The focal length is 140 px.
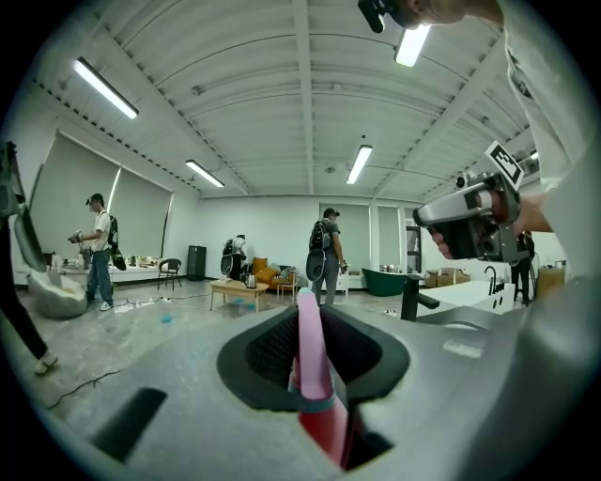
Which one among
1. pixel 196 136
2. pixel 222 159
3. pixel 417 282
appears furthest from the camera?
pixel 222 159

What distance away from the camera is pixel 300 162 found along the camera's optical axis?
2780 millimetres

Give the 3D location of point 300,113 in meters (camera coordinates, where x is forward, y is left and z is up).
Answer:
(1.622, 0.051, 1.779)

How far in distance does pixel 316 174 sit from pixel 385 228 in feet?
8.708

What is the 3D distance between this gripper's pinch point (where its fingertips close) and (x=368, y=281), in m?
3.778

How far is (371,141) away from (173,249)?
5.528 m

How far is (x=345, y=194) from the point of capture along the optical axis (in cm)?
398.8

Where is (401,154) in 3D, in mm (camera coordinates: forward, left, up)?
(2198, -1902, 1638)

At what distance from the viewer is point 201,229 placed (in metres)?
4.130

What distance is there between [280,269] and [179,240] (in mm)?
3250

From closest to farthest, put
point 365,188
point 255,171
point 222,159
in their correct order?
1. point 222,159
2. point 255,171
3. point 365,188

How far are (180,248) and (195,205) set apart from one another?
5.051 ft

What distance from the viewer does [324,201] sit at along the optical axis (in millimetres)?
4142

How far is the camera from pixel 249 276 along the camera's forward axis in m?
2.054

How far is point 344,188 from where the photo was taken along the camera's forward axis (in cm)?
393.8

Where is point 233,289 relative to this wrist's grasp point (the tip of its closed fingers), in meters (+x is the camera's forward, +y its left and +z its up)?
(1.870, 1.087, -0.736)

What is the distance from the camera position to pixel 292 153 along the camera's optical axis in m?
2.554

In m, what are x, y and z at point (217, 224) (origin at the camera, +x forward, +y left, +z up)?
(4.145, 2.774, 0.467)

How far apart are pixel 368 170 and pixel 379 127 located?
1.305 m

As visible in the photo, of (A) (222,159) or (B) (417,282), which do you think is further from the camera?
(A) (222,159)

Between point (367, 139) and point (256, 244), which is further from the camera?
point (256, 244)

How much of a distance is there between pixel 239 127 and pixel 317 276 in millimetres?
2674

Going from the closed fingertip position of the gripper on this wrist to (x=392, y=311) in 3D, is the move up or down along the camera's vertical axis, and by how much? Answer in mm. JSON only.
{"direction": "down", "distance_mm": 1237}

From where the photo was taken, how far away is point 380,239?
13.139ft

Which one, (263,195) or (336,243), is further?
(263,195)

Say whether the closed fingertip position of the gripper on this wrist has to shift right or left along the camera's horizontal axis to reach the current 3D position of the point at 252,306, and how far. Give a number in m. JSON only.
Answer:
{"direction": "left", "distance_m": 0.943}

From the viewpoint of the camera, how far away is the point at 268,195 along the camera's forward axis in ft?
13.752
